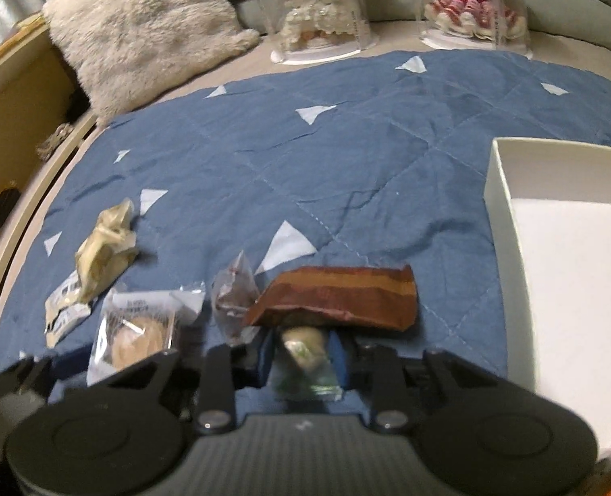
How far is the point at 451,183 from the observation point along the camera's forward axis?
18.8 centimetres

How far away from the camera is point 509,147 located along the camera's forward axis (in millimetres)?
140

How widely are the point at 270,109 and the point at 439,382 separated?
315 mm

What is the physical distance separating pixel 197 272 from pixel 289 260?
7.2cm

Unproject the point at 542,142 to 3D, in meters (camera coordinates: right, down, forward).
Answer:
(0.143, -0.067, 0.130)

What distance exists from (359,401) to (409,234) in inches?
4.10

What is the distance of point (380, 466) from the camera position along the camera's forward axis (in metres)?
0.041

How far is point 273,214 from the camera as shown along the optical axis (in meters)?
0.221

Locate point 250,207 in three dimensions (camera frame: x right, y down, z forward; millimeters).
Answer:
(-43, -32, 231)

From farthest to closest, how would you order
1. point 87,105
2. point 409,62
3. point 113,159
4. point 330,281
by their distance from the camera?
point 87,105 > point 113,159 > point 409,62 > point 330,281

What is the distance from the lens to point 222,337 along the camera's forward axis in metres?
0.179

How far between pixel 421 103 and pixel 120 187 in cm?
33.5

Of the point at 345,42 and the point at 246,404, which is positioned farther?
the point at 345,42

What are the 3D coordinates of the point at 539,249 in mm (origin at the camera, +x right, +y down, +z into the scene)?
(146, -1, 146)

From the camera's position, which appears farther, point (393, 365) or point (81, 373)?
point (81, 373)

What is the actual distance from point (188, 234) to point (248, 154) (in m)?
0.096

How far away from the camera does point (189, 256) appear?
0.220 m

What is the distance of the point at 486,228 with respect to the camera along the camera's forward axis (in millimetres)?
166

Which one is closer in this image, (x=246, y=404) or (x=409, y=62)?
(x=246, y=404)

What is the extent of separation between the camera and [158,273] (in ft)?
0.715

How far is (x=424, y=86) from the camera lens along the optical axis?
257 mm

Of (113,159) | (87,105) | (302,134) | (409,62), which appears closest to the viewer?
(302,134)

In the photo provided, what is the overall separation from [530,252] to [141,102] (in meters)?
0.612
